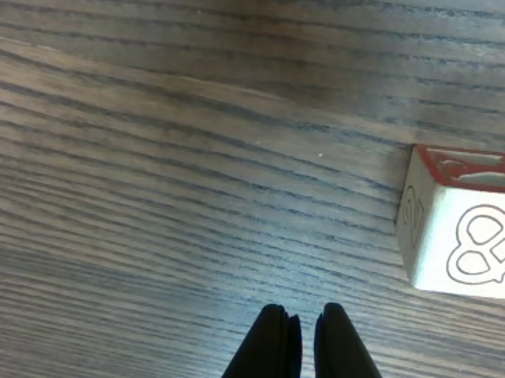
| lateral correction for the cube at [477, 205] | Right by 4.6 cm |
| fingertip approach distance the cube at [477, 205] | 2.4 cm |
